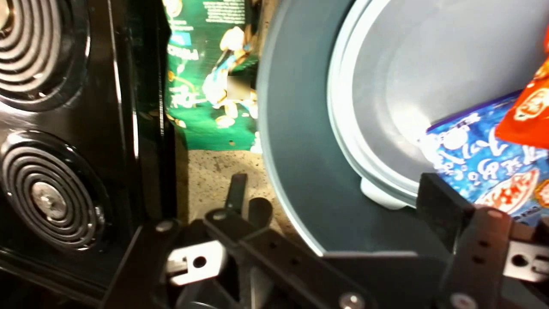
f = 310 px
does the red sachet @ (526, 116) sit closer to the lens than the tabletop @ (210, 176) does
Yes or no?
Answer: yes
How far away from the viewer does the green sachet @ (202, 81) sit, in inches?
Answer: 11.5 in
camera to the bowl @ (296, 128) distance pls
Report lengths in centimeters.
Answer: 23.9 cm
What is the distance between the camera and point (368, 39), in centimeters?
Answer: 24.4 cm
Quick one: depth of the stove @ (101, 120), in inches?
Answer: 13.4 in
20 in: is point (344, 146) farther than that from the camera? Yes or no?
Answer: no
